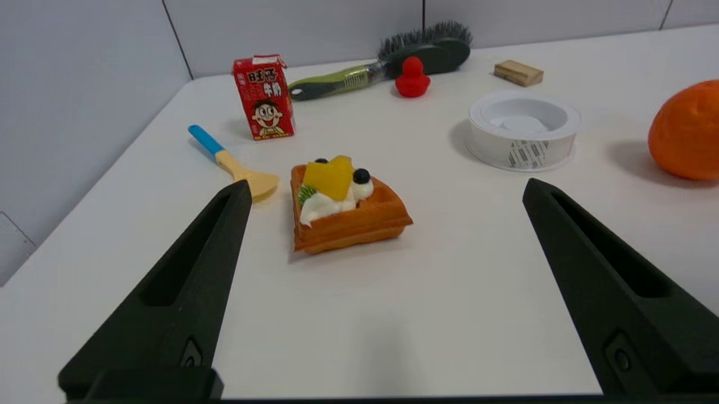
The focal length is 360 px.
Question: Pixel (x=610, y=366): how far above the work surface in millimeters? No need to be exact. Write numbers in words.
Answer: One hundred eleven millimetres

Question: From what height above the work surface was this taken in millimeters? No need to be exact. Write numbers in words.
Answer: One hundred ninety-two millimetres

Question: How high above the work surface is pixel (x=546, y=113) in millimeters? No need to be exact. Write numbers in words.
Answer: Twenty-two millimetres

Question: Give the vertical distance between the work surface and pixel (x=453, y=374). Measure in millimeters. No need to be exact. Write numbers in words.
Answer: Zero millimetres

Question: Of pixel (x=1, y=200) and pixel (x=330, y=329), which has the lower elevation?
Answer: Pixel (x=330, y=329)

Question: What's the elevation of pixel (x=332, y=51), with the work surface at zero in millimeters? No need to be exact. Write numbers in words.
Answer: Seventeen millimetres

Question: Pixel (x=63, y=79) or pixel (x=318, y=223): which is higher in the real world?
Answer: Pixel (x=63, y=79)

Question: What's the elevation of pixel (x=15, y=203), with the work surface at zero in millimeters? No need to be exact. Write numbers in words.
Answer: Thirty-four millimetres

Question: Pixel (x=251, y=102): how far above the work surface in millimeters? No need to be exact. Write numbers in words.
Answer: Forty-six millimetres

